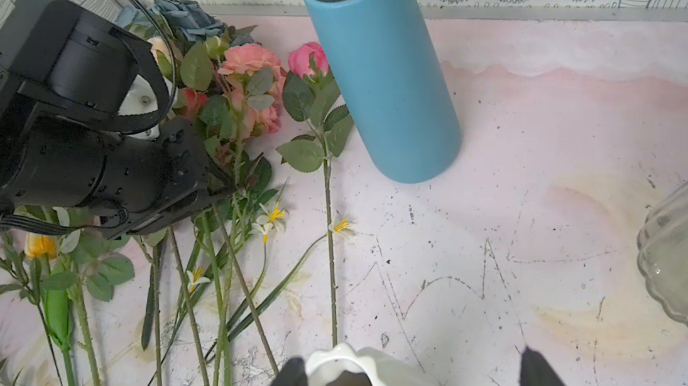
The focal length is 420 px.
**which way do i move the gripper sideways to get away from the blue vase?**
right

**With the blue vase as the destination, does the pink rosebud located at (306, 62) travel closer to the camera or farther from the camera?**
closer

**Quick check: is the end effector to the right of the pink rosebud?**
yes

